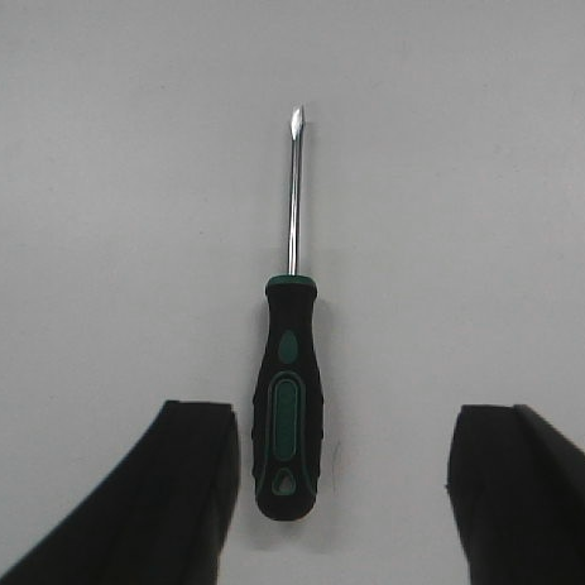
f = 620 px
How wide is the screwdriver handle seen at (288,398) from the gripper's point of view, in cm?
3.0
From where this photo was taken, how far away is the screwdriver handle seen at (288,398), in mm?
273
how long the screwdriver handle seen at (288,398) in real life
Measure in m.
0.107
